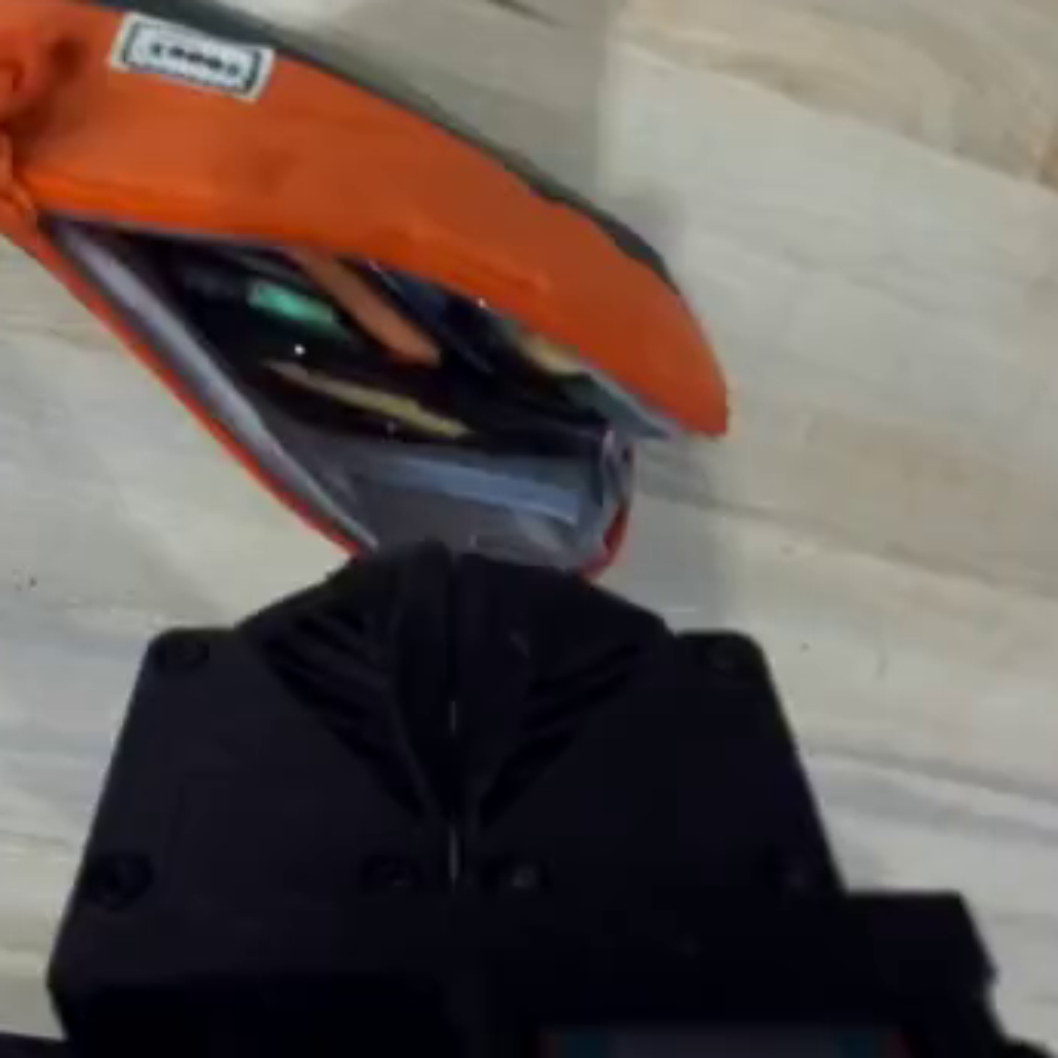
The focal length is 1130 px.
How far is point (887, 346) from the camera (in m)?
0.37
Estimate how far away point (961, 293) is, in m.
0.37
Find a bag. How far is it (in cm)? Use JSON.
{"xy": [407, 321], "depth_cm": 32.0}
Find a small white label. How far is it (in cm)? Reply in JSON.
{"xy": [173, 53], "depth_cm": 27.6}
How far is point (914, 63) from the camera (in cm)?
33.4
